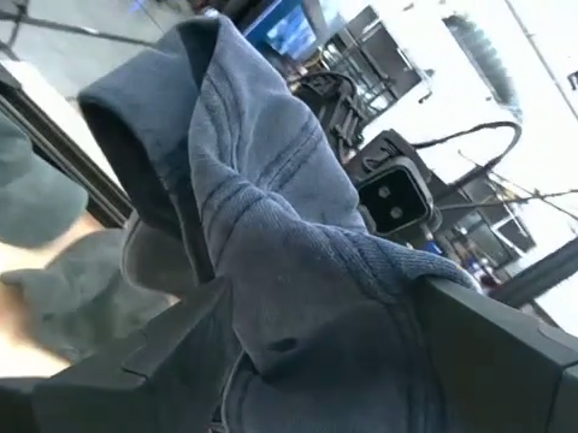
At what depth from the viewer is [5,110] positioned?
514 mm

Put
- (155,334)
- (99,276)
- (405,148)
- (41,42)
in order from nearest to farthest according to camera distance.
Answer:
(155,334)
(405,148)
(99,276)
(41,42)

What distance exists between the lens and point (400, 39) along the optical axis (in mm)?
4542

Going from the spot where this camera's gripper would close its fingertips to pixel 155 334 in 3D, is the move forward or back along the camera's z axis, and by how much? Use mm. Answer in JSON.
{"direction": "back", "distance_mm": 39}

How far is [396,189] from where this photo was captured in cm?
29.5

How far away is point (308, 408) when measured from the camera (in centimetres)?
11.2

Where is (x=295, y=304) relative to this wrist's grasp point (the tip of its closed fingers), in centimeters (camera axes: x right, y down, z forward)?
(-0.7, 0.4, -0.2)

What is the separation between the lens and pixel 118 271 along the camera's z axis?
431 mm

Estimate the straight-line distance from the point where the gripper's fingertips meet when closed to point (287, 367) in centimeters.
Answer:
2.6

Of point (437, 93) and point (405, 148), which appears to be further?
point (437, 93)

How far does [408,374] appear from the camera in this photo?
0.10 m

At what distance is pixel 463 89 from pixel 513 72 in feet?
1.78

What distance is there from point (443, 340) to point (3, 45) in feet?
9.56

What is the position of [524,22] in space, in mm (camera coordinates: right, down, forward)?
(2221, -1835, 3688)

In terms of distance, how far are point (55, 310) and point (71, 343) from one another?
3.8 cm

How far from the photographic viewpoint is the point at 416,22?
14.315 ft

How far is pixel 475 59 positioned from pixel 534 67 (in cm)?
62.7

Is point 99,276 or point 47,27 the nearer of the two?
point 99,276

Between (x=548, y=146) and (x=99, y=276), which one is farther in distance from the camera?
(x=548, y=146)

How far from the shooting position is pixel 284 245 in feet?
0.35

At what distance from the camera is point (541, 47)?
3666 mm

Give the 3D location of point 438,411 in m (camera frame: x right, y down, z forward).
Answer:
(0.039, 0.051, 0.100)

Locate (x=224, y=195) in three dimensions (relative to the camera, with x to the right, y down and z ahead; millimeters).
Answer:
(-18, -6, 110)

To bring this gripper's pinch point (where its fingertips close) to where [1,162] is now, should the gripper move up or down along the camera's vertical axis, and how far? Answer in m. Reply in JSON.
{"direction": "up", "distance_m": 0.075}

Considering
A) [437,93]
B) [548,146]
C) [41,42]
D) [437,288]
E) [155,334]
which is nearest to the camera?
[155,334]

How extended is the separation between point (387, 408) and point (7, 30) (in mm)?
3062

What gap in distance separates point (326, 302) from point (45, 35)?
133.68 inches
